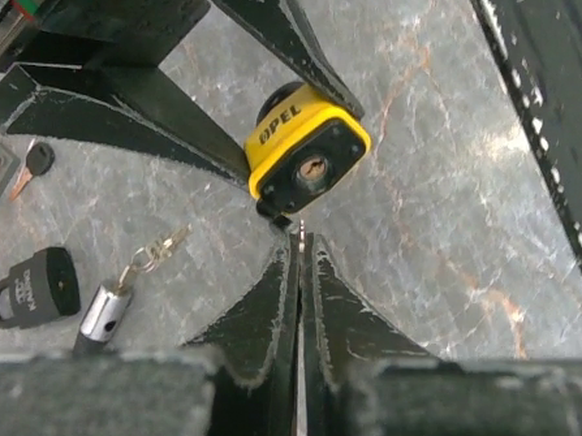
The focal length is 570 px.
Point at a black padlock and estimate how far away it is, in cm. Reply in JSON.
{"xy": [34, 297], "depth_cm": 43.8}
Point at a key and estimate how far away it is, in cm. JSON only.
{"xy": [42, 155], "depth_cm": 48.6}
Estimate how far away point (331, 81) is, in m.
0.216
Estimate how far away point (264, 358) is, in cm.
7.2
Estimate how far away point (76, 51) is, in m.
0.184
